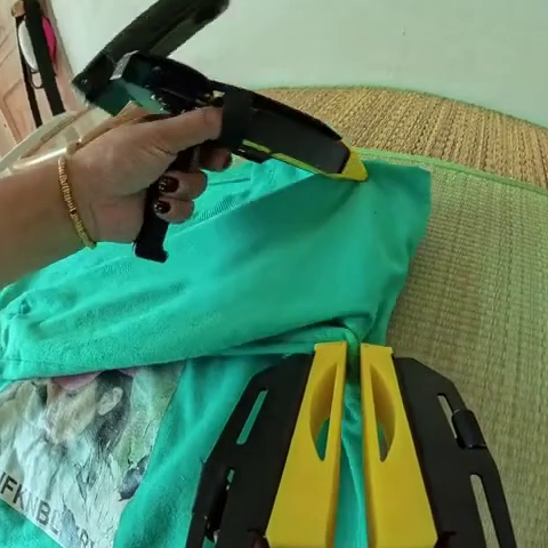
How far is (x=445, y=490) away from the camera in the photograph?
0.052m

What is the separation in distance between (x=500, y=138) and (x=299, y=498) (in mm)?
560

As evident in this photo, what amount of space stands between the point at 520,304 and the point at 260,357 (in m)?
0.217

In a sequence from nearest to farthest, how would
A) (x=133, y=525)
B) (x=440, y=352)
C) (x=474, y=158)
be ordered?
(x=133, y=525), (x=440, y=352), (x=474, y=158)

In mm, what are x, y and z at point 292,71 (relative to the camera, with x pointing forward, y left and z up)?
(637, -18, 436)

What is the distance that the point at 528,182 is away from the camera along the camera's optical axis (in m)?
0.331

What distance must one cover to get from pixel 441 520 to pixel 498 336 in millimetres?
207

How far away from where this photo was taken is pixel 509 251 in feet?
0.839

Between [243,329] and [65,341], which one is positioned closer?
[243,329]

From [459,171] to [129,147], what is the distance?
0.359 meters

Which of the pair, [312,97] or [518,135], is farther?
[312,97]

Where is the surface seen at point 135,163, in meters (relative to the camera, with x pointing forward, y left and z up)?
(0.178, 0.080, 0.065)

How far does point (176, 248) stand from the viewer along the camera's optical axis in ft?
1.030

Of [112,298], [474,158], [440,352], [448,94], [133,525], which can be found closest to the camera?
[133,525]

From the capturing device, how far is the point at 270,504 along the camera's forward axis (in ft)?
0.190

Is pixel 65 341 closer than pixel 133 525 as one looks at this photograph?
No

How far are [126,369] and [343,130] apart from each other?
1.398 ft

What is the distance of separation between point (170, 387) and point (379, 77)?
643 mm

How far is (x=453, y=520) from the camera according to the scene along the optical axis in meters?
0.045

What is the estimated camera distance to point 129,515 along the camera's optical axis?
162 millimetres

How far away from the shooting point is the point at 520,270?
23.9 centimetres

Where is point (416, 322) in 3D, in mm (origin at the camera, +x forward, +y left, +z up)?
(227, -108, -34)

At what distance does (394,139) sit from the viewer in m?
0.430
